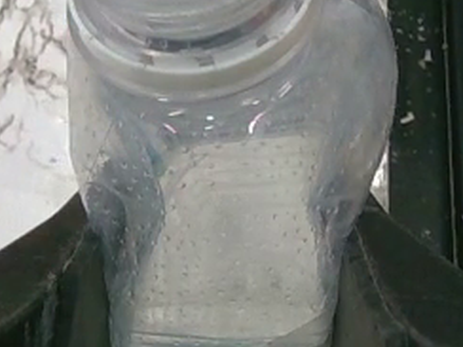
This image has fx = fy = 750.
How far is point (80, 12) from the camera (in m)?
0.09
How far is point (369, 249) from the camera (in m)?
0.10
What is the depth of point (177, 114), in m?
0.09
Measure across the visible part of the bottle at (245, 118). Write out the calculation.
True size: about 4.3 cm
Endpoints: (71, 126), (392, 112)
Apparent size = sqrt((392 - 71)^2 + (126 - 112)^2) = 321 px
